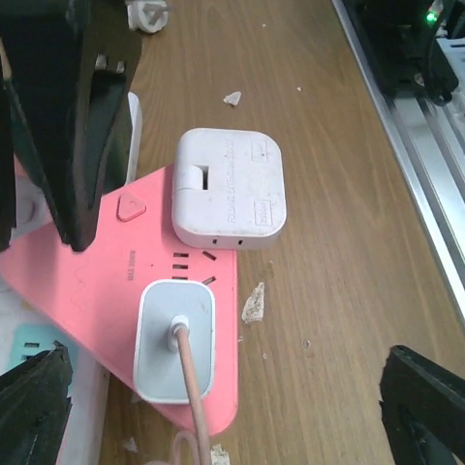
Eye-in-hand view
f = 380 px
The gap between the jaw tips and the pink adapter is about 105 mm.
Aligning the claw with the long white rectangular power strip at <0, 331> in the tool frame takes 115 mm to the left and 57 mm down.
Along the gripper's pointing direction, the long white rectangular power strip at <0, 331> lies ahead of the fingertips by 84 mm.
